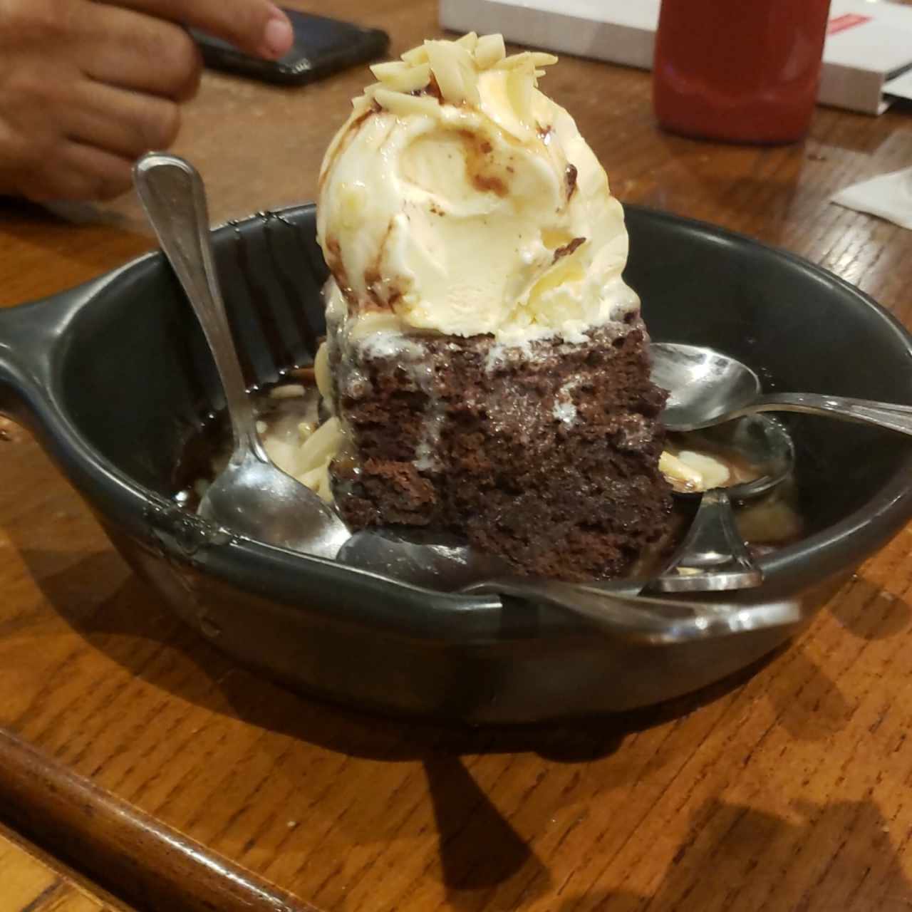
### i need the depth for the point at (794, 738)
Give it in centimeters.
35.5 cm.

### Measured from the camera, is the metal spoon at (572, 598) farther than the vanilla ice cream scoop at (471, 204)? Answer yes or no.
No.

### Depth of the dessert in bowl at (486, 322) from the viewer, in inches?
14.9 in.

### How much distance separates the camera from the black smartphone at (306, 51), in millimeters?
755 mm.

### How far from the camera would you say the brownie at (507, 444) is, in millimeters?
380 mm.

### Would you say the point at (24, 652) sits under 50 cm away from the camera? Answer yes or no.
Yes.

